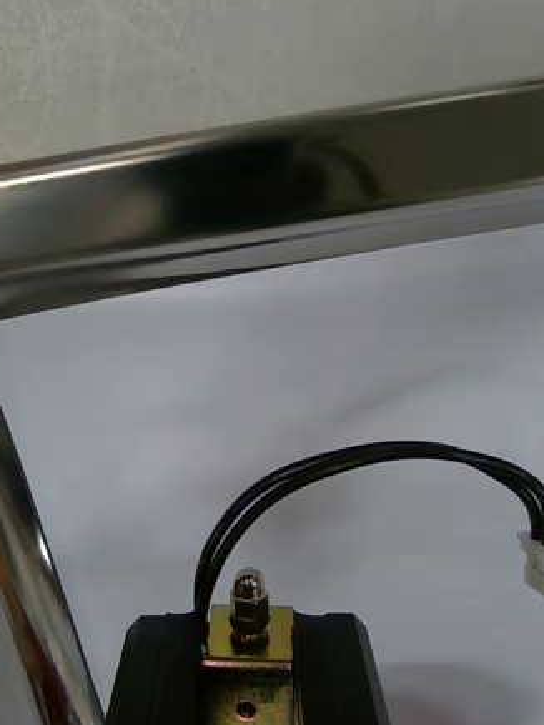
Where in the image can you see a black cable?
(366, 458)

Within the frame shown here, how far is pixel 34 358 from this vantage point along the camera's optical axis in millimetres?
109

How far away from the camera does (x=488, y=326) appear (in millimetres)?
116

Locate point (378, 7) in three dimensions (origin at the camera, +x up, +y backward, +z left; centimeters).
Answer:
(5.4, -9.6, -1.6)

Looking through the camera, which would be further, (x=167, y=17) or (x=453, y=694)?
(x=453, y=694)

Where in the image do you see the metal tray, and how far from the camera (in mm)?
(283, 168), 74 mm

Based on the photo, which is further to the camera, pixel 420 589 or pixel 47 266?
pixel 420 589

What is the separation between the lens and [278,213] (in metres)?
0.076

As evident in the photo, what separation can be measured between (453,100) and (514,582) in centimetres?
10.4

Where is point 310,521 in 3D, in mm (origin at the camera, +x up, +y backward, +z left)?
(-30, -127, -7)

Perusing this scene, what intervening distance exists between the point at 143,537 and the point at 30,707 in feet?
0.128

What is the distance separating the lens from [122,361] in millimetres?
111

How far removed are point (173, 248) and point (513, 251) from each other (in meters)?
0.062

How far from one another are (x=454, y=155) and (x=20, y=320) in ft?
0.235

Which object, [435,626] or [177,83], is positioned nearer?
[177,83]

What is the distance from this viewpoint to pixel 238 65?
9.7cm

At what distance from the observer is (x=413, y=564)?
13.3 cm

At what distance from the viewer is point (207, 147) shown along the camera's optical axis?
0.072 m

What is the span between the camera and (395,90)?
3.96 inches
